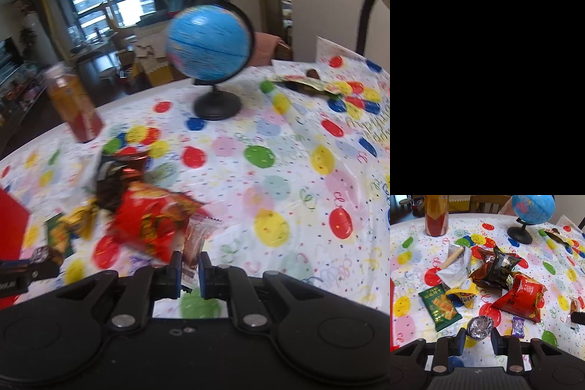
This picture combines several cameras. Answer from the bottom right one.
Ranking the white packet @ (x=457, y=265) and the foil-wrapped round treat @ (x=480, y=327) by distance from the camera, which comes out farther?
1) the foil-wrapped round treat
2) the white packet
2) the white packet

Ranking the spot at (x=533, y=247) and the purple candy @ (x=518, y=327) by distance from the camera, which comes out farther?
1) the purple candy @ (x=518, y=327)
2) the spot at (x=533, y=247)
2) the spot at (x=533, y=247)

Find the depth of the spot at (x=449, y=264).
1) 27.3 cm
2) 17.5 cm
1) 27.3 cm

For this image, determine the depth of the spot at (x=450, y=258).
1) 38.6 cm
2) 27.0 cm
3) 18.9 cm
2) 27.0 cm

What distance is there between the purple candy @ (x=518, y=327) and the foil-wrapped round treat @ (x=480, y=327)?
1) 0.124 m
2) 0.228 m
1) 0.124 m

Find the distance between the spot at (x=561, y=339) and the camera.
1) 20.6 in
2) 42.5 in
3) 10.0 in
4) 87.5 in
3) 10.0 in

